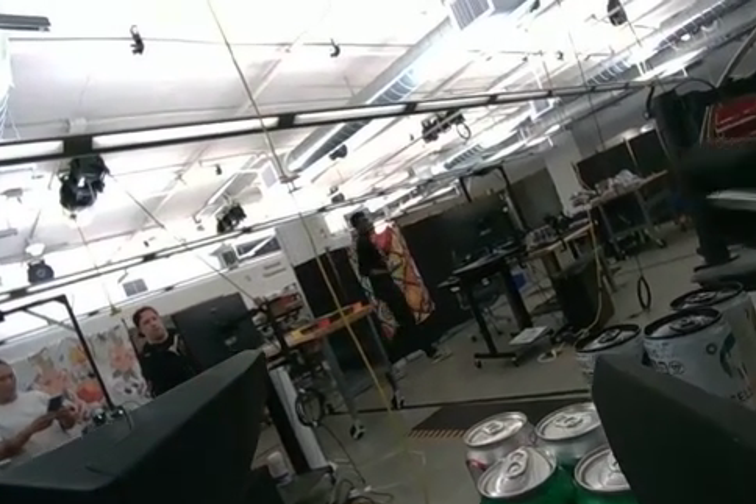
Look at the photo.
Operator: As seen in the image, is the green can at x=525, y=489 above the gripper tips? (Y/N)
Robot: N
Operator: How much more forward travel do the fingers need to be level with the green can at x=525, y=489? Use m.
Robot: 0.142 m
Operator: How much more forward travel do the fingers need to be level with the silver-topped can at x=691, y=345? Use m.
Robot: 0.212 m
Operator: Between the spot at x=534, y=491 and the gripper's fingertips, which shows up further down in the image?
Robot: the spot at x=534, y=491
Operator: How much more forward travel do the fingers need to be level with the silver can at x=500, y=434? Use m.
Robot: 0.238 m
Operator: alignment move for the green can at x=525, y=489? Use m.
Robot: 0.072 m to the right, 0.159 m down
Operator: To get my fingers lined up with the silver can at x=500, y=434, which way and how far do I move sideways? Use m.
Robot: 0.080 m to the right
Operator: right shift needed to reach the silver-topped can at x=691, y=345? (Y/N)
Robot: Y
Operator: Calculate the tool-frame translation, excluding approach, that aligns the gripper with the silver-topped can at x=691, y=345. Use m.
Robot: 0.197 m to the right, 0.100 m down
